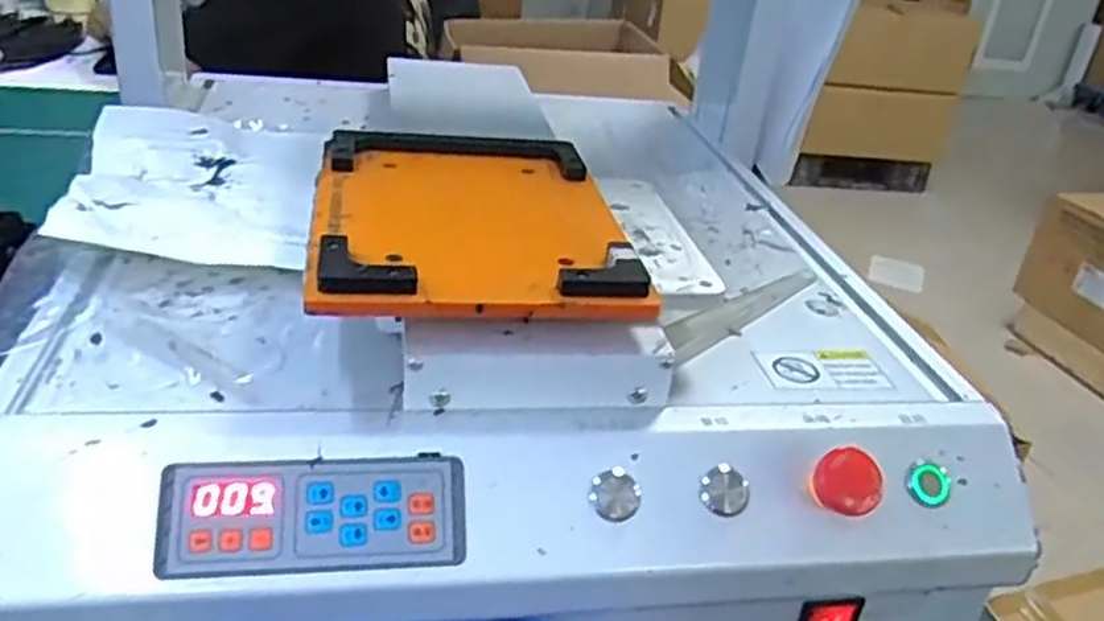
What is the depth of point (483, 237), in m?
0.448
